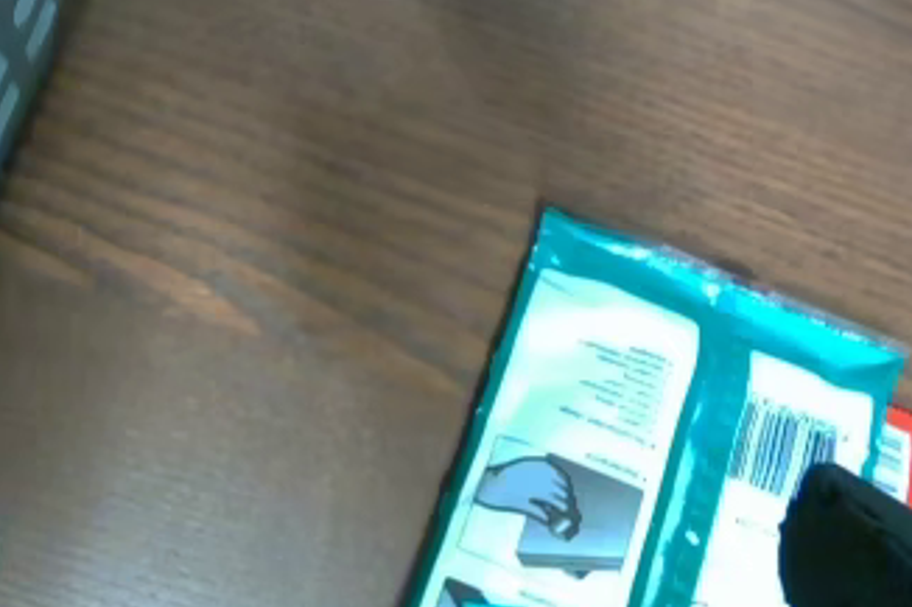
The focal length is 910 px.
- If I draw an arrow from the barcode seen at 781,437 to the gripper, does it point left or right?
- Left.
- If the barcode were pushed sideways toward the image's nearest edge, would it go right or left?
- Right.
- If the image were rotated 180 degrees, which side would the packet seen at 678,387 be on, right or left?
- Left.
